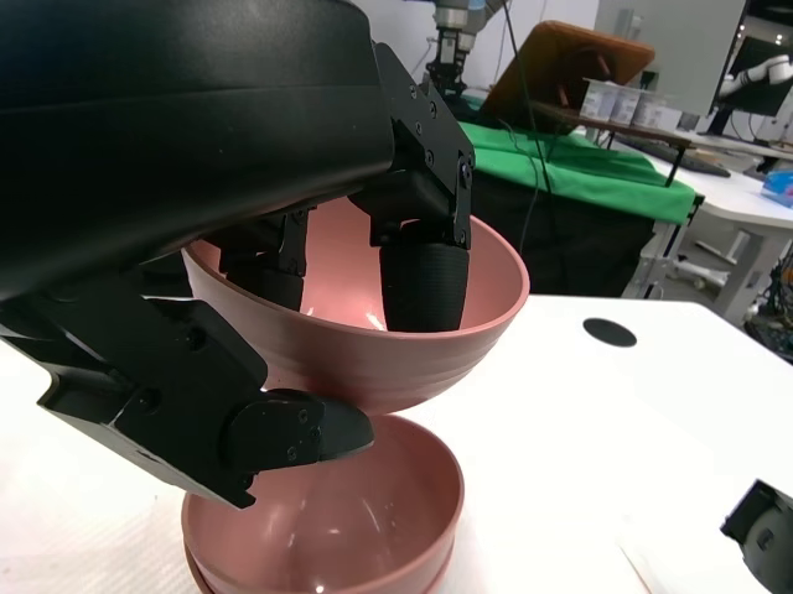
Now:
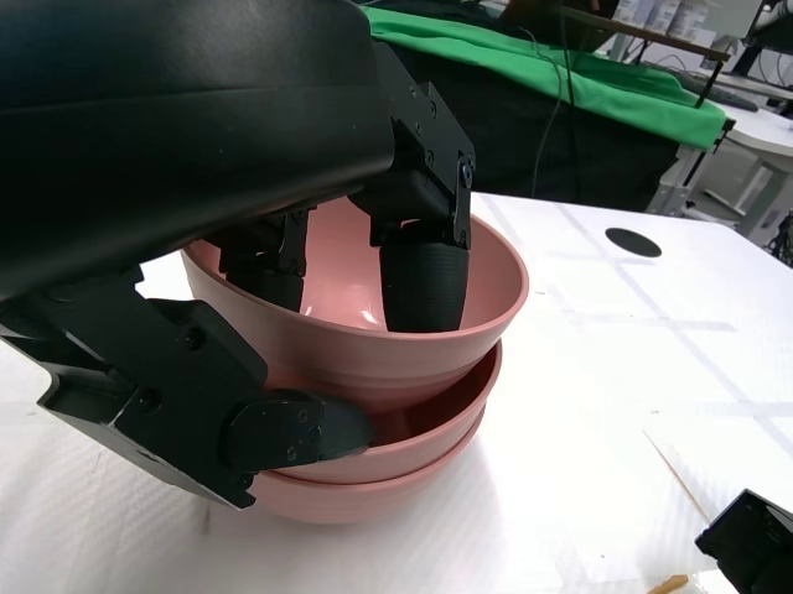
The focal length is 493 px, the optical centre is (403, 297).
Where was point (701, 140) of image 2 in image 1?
[675, 216]
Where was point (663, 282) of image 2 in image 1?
[637, 374]
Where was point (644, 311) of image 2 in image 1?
[619, 407]
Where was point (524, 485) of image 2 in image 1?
out of view
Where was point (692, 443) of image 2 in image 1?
[661, 550]
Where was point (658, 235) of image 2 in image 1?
[634, 323]
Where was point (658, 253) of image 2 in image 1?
[633, 342]
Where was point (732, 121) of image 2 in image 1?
[702, 197]
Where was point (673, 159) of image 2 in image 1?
[650, 234]
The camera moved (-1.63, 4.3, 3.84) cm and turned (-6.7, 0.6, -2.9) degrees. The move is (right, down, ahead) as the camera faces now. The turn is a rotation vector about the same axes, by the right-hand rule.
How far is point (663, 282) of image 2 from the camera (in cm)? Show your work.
Match in image 1: (637, 374)
Lens distortion: small
Corrected for the turn = (637, 374) rotated by (6.7, -0.6, 2.9) degrees = (625, 327)
Shift in y = 327 - 282 = 45 px
Pixels from centre = 327 - 297 = 30 px
Depth = (focal length * move down - pixels from centre * move ahead) / shift = (493 * 4.3 - 30 * 3.84) / 45 = (2119.9 - 115.2) / 45 = 2004.7 / 45 = 44.5 cm
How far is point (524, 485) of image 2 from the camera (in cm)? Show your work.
Match in image 1: out of view, so can't triangulate
Estimated depth: about 22.7 cm
